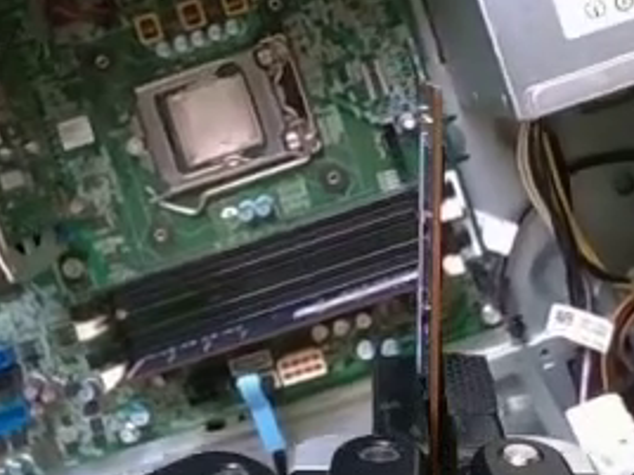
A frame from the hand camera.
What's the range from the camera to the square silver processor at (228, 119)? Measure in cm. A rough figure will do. 38 centimetres
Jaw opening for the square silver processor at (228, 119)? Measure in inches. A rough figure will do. 3 inches
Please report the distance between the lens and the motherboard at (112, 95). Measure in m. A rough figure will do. 0.38 metres
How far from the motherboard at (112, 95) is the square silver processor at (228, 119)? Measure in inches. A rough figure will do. 2 inches
